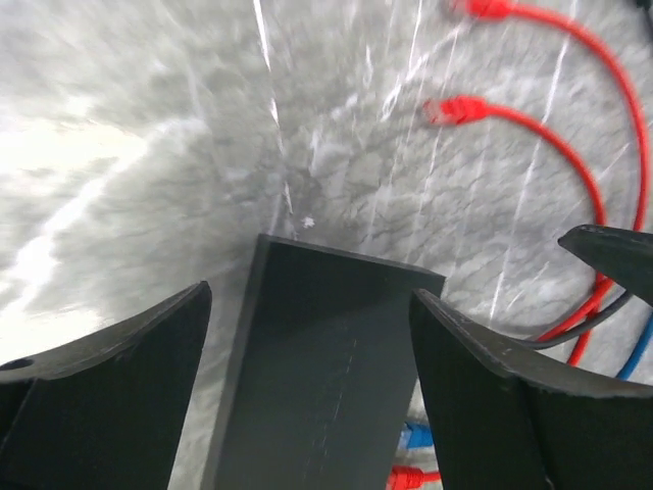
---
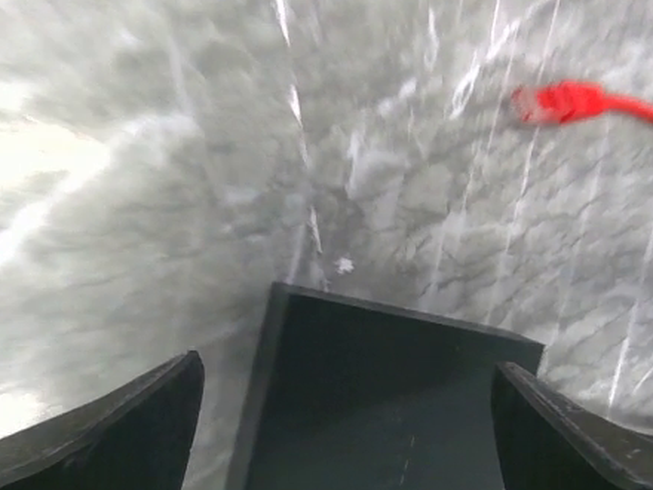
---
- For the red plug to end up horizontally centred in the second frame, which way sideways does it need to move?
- left
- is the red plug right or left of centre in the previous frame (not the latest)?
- right
